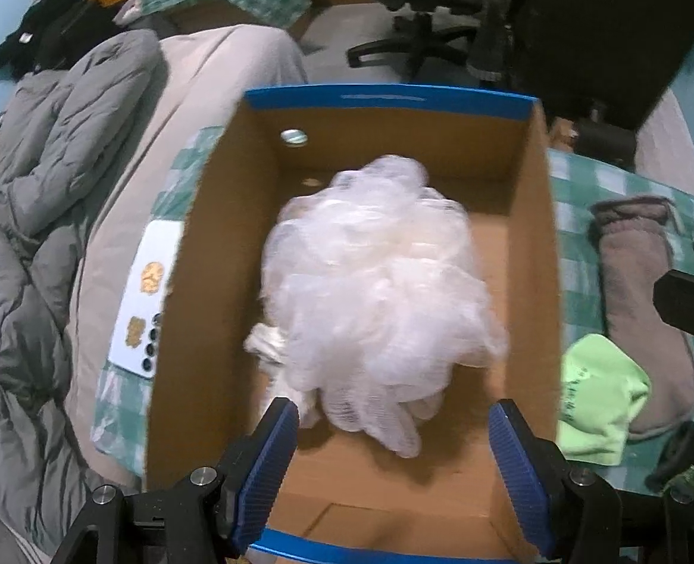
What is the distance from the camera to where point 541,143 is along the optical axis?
20.1 cm

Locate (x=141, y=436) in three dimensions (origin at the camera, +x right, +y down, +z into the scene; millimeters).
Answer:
(-203, 142, 289)

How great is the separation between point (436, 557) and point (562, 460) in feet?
0.433

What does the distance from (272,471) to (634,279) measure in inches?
10.92

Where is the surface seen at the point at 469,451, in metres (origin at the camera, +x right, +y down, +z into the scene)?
(0.091, 0.129, 0.246)

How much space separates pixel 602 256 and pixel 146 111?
1070 mm

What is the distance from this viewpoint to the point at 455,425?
255 millimetres

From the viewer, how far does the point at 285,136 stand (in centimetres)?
30.7

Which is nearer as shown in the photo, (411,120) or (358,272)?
(358,272)

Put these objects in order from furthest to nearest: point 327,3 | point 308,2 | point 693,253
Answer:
point 327,3 > point 308,2 > point 693,253

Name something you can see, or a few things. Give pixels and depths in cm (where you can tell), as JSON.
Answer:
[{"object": "blue-rimmed cardboard box", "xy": [387, 101], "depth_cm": 24.6}, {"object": "white mesh bath pouf", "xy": [375, 301]}]

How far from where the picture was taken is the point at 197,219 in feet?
0.761

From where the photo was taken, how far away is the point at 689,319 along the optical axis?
0.232 feet

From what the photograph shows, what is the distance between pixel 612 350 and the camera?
0.222 meters

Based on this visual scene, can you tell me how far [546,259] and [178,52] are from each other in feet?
4.012

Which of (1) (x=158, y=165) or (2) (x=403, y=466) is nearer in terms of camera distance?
(2) (x=403, y=466)

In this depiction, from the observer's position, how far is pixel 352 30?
146.7 cm

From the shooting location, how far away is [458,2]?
80.3cm
